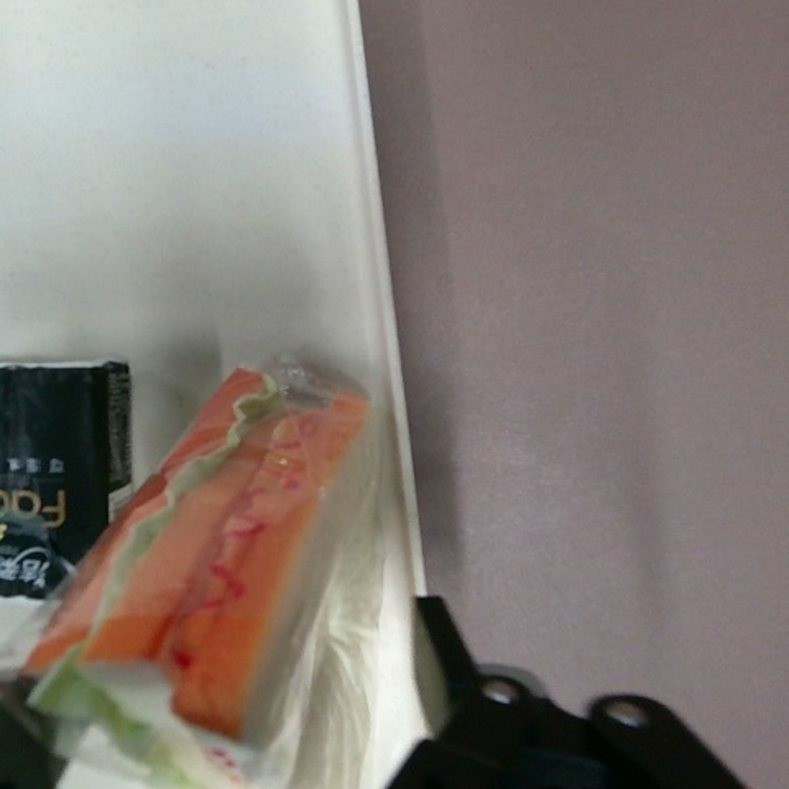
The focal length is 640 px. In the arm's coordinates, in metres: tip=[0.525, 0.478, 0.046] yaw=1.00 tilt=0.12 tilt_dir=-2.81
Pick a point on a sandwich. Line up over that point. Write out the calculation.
Sandwich: pixel (219, 553)
Going straight down, the gripper lands at: (266, 613)
Error right in the image: about -0.003 m
Error up in the image: about 0.024 m
Image right, in the arm's axes = (cos(yaw), sin(yaw)) = (cos(1.00), sin(1.00)) = (0.540, 0.841)
Image up, in the arm's axes = (-sin(yaw), cos(yaw)) = (-0.841, 0.540)
Move = error right * image right + error up * image up = -0.003 * (0.540, 0.841) + 0.024 * (-0.841, 0.540) = (-0.022, 0.010) m
Target = tip + move = (0.525, 0.478) + (-0.022, 0.010) = (0.503, 0.488) m
Distance to move = sqrt((-0.022)^2 + 0.010^2) = 0.024 m
Lined up to begin with (within 0.02 m)? 0.024 >= 0.02, so no
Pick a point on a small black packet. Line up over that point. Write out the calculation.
Small black packet: pixel (28, 477)
Going straight down, the gripper lands at: (266, 613)
Error right in the image: about -0.072 m
Error up in the image: about 0.030 m
Image right, in the arm's axes = (cos(yaw), sin(yaw)) = (cos(1.00), sin(1.00)) = (0.540, 0.841)
Image up, in the arm's axes = (-sin(yaw), cos(yaw)) = (-0.841, 0.540)
Move = error right * image right + error up * image up = -0.072 * (0.540, 0.841) + 0.030 * (-0.841, 0.540) = (-0.064, -0.044) m
Target = tip + move = (0.525, 0.478) + (-0.064, -0.044) = (0.461, 0.434) m
Distance to move = sqrt((-0.064)^2 + (-0.044)^2) = 0.078 m
Lined up to begin with (within 0.02 m)? 0.078 >= 0.02, so no
